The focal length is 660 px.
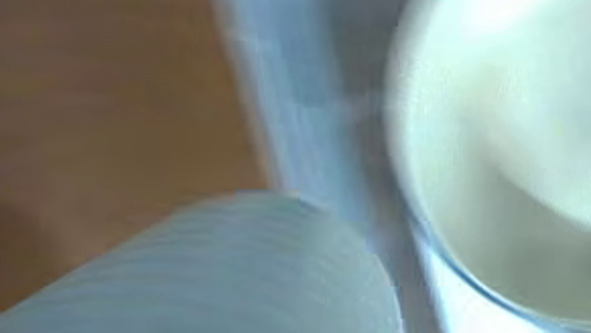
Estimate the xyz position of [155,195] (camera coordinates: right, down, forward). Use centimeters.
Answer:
(-7.9, 1.8, 40.6)

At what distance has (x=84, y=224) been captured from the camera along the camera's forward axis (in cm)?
41.4

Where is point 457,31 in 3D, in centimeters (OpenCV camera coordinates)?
(7.8, -6.5, 31.5)

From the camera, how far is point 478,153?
339 mm

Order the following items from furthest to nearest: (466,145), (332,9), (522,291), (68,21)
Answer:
(68,21) → (332,9) → (466,145) → (522,291)

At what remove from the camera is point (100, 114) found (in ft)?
1.359

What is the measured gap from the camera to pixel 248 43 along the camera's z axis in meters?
0.398

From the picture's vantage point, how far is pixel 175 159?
40.5cm

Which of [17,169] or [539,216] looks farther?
[17,169]

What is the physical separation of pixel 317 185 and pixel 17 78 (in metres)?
0.184

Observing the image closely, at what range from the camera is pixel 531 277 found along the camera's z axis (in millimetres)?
315

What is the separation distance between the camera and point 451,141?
32.9 cm

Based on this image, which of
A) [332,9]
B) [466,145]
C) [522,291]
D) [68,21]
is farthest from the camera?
[68,21]

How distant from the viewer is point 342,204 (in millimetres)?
384

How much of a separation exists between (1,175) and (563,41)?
32.8 cm

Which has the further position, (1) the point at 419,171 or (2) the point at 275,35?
(2) the point at 275,35

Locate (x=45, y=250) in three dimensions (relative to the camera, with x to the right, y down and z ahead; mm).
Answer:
(-143, 51, 418)

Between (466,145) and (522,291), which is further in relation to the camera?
(466,145)

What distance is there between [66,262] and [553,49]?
30.2 centimetres

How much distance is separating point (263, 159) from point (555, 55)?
0.173 m

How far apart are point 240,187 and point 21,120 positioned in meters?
0.133

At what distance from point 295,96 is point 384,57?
0.056m

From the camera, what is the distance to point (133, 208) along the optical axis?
40.9cm
